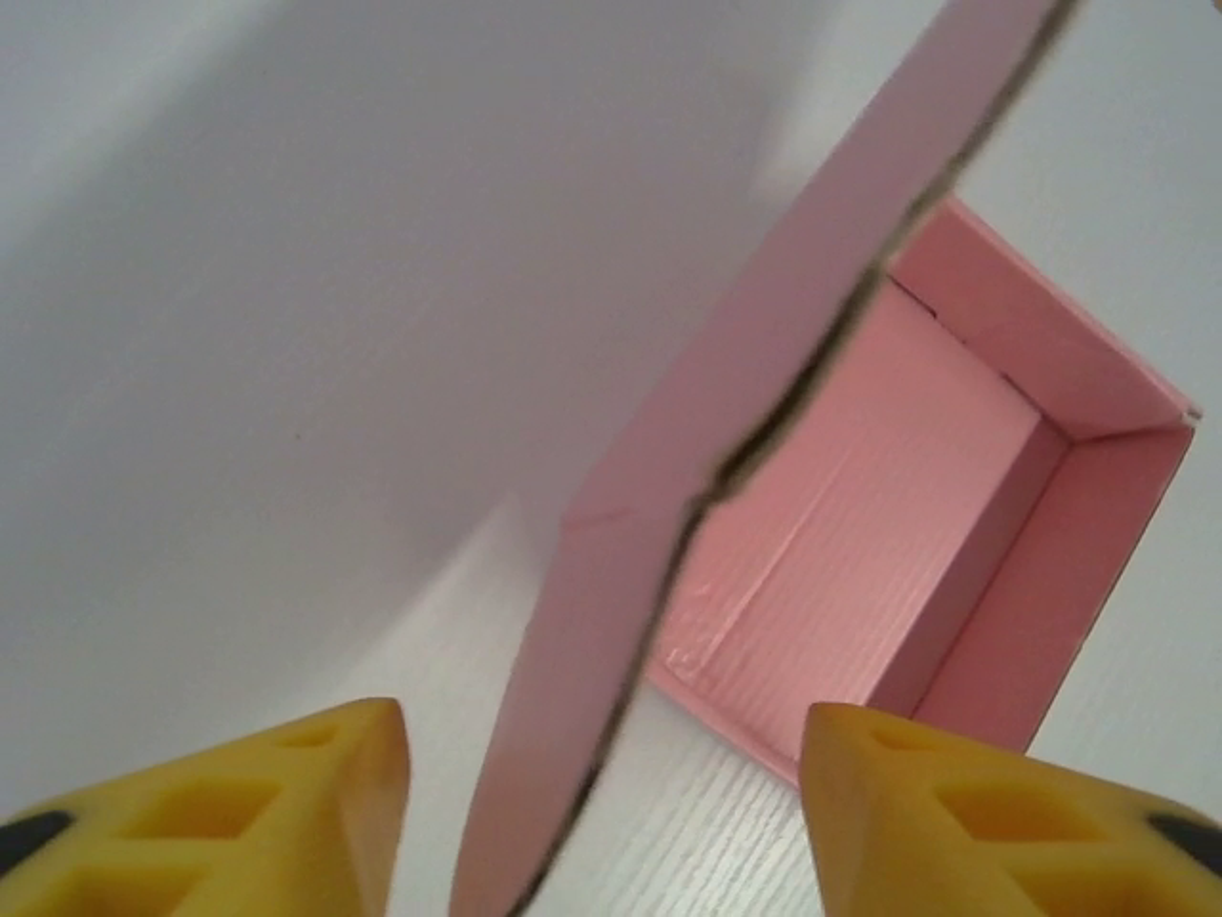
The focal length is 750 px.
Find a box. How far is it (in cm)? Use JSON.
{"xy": [919, 562], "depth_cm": 23.2}
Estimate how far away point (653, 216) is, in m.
0.240
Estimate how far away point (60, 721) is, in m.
0.182
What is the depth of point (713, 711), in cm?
20.9
